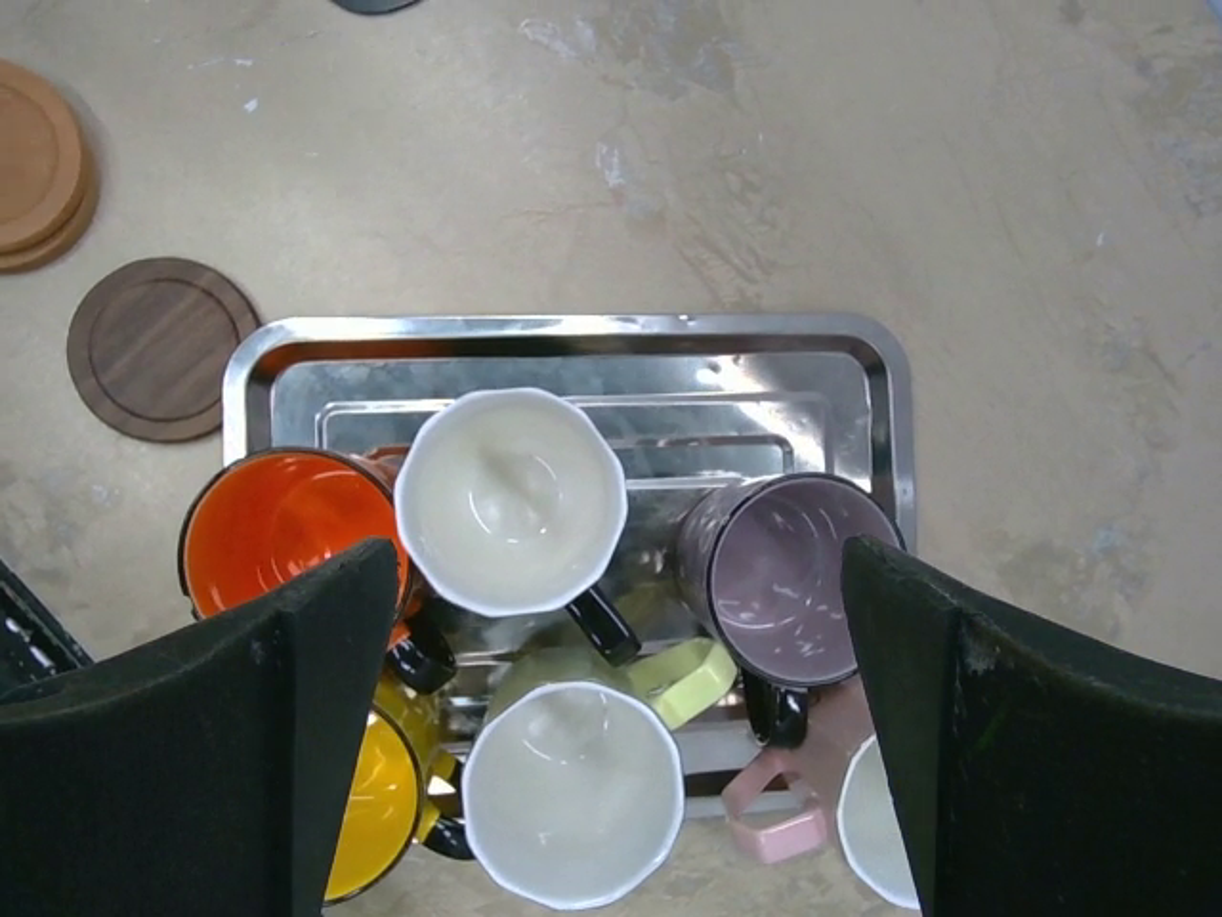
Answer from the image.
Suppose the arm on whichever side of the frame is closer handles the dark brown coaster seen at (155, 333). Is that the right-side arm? No
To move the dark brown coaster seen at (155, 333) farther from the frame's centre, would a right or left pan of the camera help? Right
